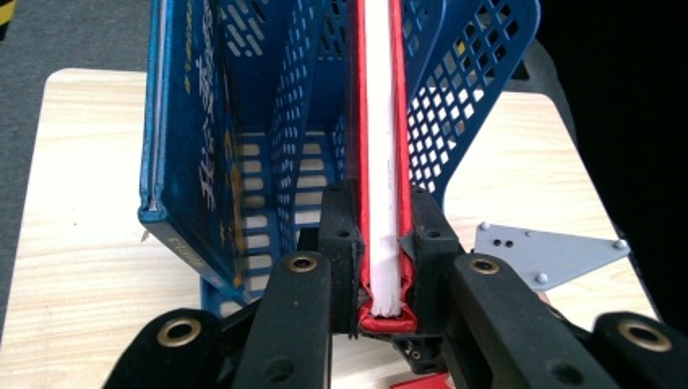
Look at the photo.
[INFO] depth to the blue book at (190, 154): 14.4 cm
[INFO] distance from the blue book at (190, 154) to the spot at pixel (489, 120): 55.9 cm
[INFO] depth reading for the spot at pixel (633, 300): 52.6 cm
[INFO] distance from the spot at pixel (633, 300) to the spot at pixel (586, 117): 113.0 cm
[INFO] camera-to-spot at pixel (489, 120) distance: 59.6 cm
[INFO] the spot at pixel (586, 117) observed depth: 140.2 cm
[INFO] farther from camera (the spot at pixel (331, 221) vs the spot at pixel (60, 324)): The spot at pixel (60, 324)
